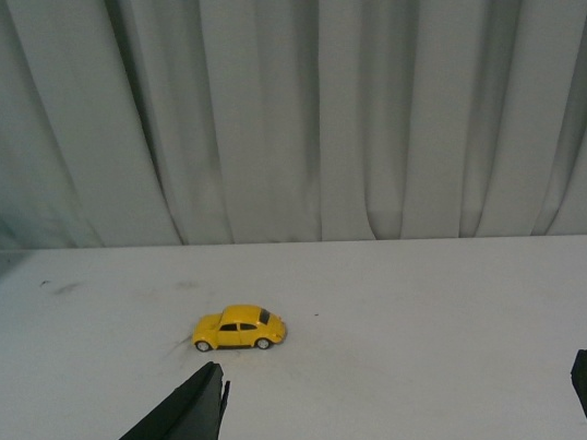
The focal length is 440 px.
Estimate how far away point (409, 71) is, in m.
0.56
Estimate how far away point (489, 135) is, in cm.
60.7
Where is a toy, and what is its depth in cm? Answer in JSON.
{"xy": [243, 324], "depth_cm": 45.5}
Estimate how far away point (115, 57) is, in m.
0.52
